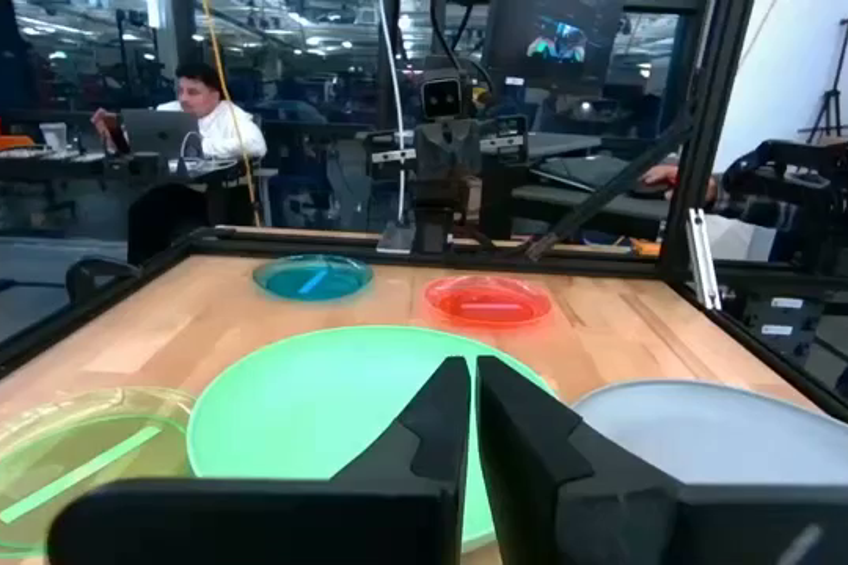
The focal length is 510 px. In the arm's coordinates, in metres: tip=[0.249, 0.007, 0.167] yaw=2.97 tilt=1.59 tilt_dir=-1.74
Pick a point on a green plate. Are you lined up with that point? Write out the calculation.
Green plate: at (324, 415)
Spot straight below the gripper: below the picture
Offset right in the picture: about -0.075 m
Offset up in the picture: about 0.253 m
Picture right, in the arm's axes = (cos(yaw), sin(yaw)) = (cos(2.97), sin(2.97)) = (-0.985, 0.171)
Picture up, in the arm's axes = (-sin(yaw), cos(yaw)) = (-0.171, -0.985)
Move = offset right * picture right + offset up * picture up = -0.075 * (-0.985, 0.171) + 0.253 * (-0.171, -0.985) = (0.031, -0.262) m
Goal = tip + move = (0.249, 0.007) + (0.031, -0.262) = (0.280, -0.255) m
Distance to move = sqrt(0.031^2 + (-0.262)^2) = 0.264 m
Lined up (within 0.02 m)? 0.264 >= 0.02, so no
